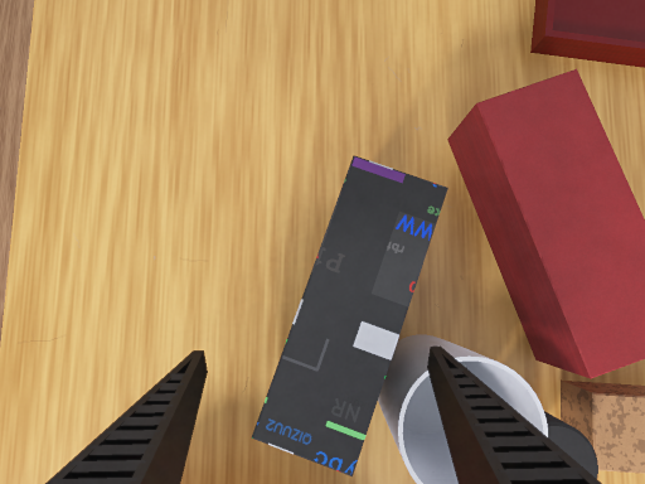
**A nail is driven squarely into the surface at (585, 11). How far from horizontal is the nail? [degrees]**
90

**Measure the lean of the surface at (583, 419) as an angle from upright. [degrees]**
0

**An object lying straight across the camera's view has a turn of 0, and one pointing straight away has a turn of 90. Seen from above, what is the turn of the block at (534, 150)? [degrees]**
71

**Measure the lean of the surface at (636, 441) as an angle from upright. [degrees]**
90

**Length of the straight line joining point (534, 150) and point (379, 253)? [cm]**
10.6

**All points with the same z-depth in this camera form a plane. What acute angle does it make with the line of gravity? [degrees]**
83

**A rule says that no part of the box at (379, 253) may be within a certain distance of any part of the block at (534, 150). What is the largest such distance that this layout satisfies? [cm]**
4.3

